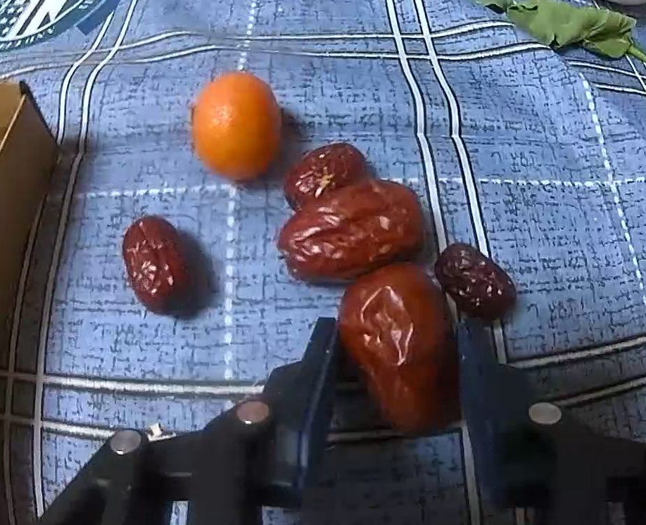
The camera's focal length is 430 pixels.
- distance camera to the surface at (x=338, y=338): 11.3 cm
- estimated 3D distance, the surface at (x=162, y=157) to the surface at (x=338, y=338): 9.4 cm
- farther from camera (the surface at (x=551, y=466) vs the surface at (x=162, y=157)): The surface at (x=162, y=157)
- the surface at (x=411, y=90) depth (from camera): 16.3 cm
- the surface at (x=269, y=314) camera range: 13.1 cm
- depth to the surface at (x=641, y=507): 5.5 cm
